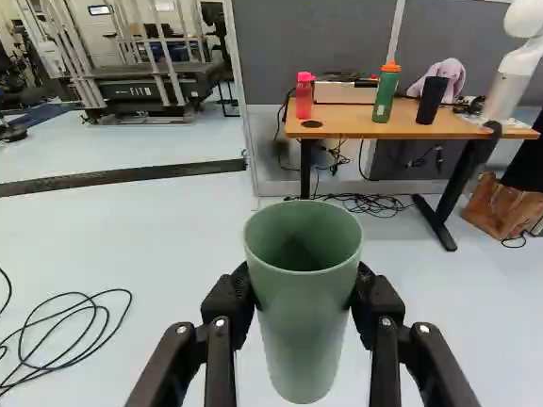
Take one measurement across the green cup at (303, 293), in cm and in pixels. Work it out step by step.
Physical size ≈ 17.0 cm
Endpoints: (303, 201), (303, 403)
Apparent size = 403 - 201 = 202 px
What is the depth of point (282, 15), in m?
1.08
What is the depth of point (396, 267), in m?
1.22
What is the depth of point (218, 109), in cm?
355.7
